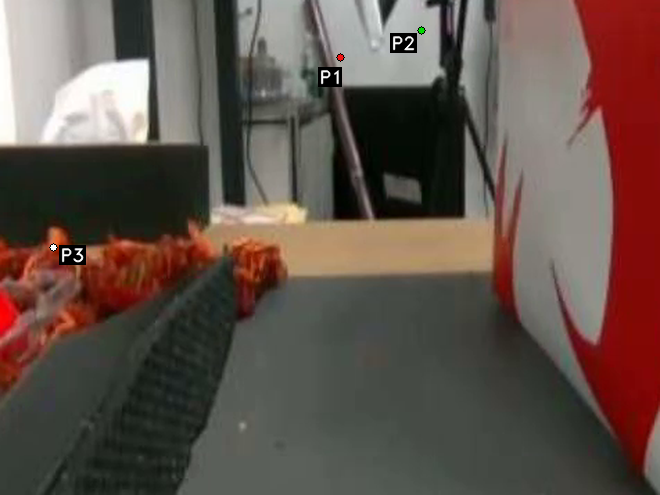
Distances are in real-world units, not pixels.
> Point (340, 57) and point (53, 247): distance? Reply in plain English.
Looks like 223 centimeters.
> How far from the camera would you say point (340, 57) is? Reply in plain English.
The camera is 268 centimeters from point (340, 57).
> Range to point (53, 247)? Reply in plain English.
Point (53, 247) sits about 54 centimeters away.
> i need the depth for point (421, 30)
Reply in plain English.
Somewhere near 261 centimeters.
